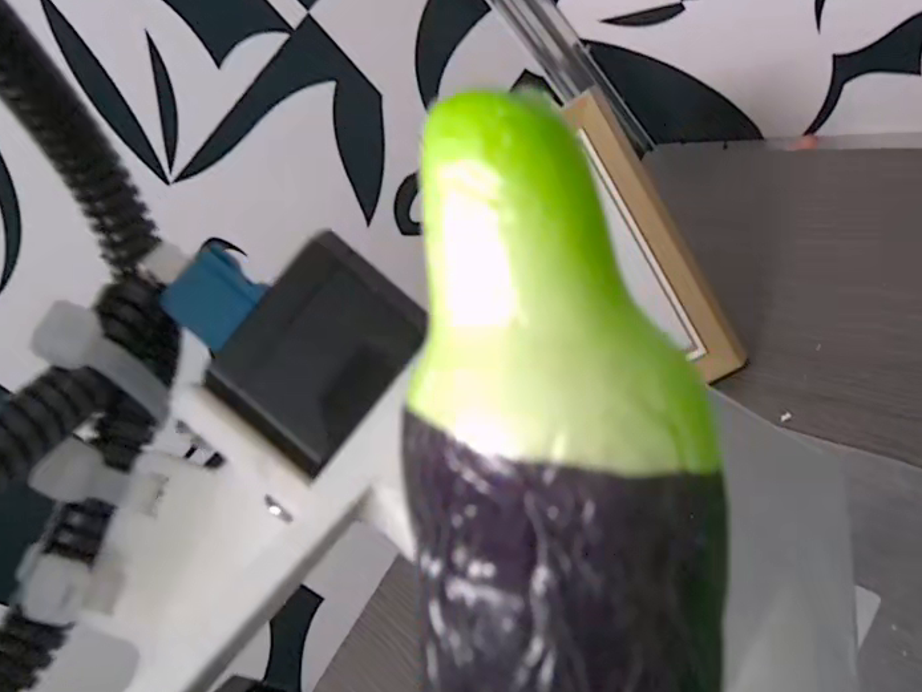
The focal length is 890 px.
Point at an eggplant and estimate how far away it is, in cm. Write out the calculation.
Position in the image: (563, 581)
Edges: (422, 589), (726, 573)
Span in pixels = sqrt((726 - 422)^2 + (589 - 573)^2) = 304 px
Real span ≈ 2.4 cm
Distance = focal length * real span / span in pixels = 890 * 2.4 / 304 = 7.0 cm
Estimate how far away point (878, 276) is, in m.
0.557
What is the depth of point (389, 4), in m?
0.730
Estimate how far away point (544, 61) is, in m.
0.810
